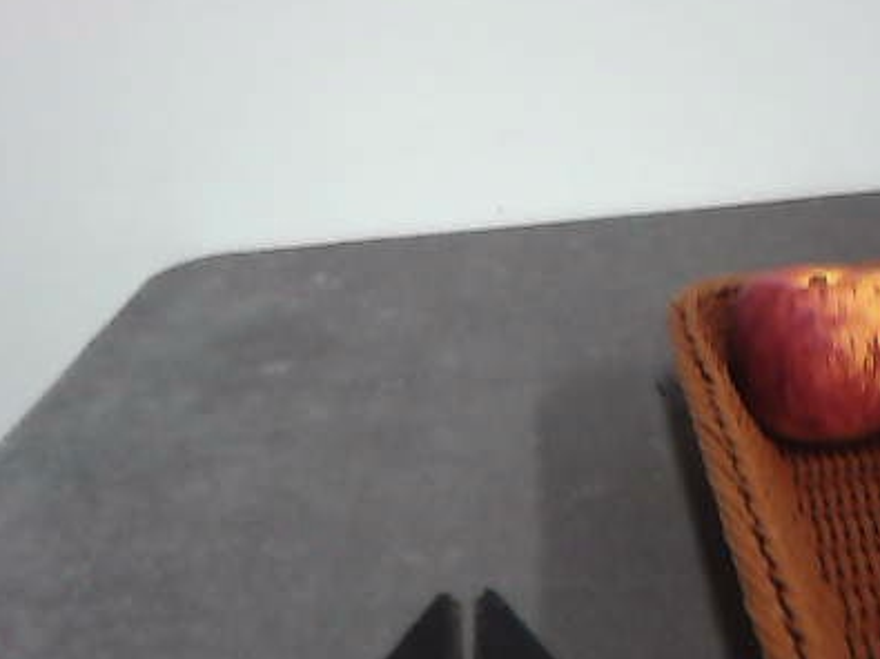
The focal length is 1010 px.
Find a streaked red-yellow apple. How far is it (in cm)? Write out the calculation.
Position in the image: (820, 335)
Endpoints: (823, 268), (823, 441)
Apparent size = 441 - 268 = 173 px
Actual size ≈ 6.9 cm
Depth = focal length · actual size / apparent size = 1010 · 6.9 / 173 = 40.3 cm
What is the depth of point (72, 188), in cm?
73.2
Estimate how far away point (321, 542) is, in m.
0.41
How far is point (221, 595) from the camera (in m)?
0.39
